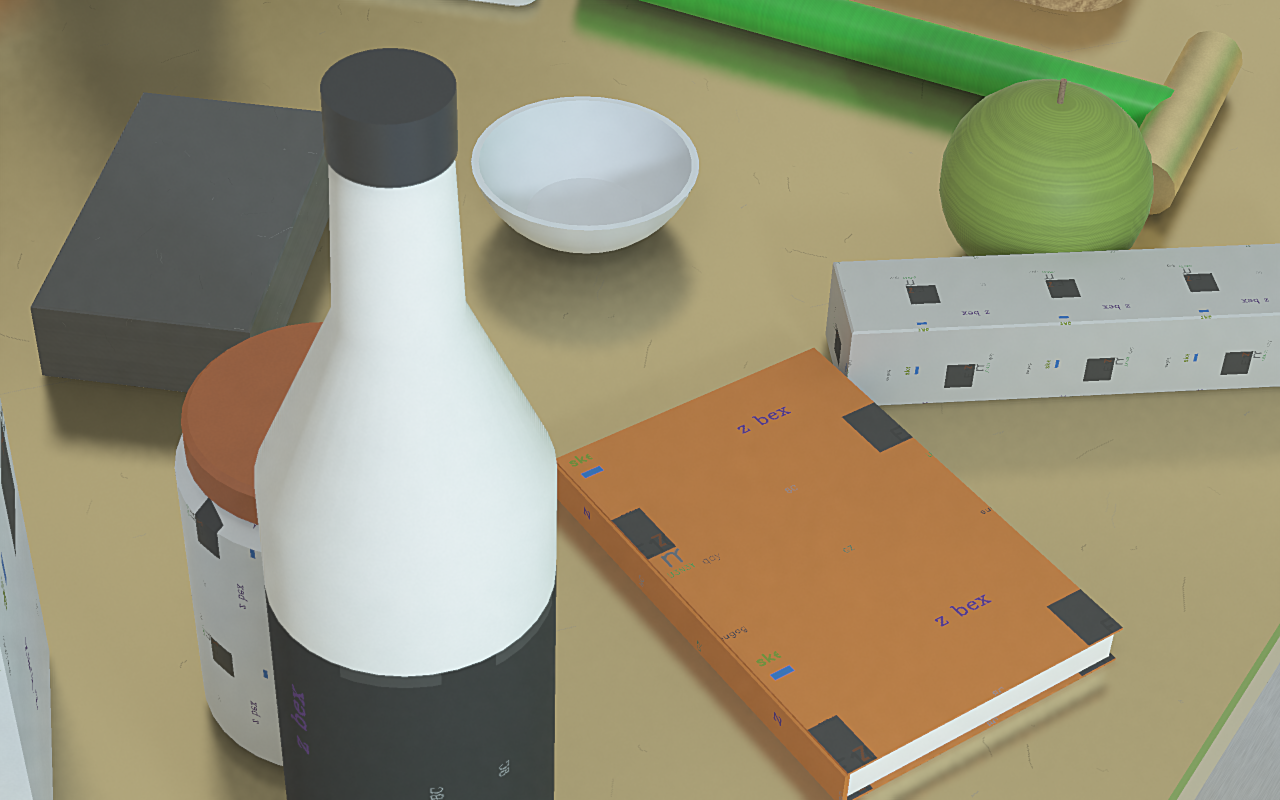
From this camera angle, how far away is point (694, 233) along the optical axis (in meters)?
0.988

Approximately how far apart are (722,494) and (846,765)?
127 millimetres

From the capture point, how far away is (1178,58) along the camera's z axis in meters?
1.062

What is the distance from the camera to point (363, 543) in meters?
0.577

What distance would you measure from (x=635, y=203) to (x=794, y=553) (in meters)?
0.221

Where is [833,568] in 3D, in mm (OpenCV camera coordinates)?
(66, 58, 823)

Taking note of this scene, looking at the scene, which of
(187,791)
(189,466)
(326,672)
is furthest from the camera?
(187,791)

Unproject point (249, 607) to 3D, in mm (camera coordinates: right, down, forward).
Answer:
(-117, 62, 719)

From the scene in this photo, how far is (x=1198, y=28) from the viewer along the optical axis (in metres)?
1.117

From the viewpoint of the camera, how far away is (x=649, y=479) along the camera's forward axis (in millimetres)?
854

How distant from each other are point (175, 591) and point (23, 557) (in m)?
0.087

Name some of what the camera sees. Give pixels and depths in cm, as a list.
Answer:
- bottle (406, 487): 57.2 cm
- box (185, 242): 91.8 cm

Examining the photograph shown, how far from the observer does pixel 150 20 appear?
3.593 feet

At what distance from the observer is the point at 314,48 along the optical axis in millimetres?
1082

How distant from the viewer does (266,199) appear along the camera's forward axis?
3.082 feet

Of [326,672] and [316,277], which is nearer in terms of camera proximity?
[326,672]

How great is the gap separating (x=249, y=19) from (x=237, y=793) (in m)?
0.451

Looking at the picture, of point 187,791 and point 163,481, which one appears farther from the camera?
point 163,481
